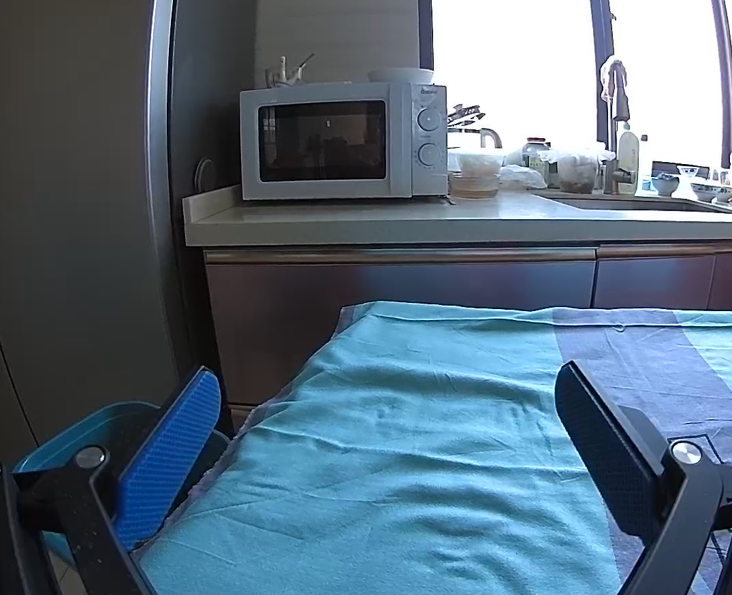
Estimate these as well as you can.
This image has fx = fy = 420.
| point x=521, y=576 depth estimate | 0.17 metres |
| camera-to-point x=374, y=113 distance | 0.81 metres |
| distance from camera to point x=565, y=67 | 1.19 metres |
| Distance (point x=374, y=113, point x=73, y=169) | 0.60 metres |
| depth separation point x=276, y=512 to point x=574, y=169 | 0.89 metres |
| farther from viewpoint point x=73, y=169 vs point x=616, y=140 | Point x=616, y=140 |
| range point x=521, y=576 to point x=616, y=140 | 1.34 metres |
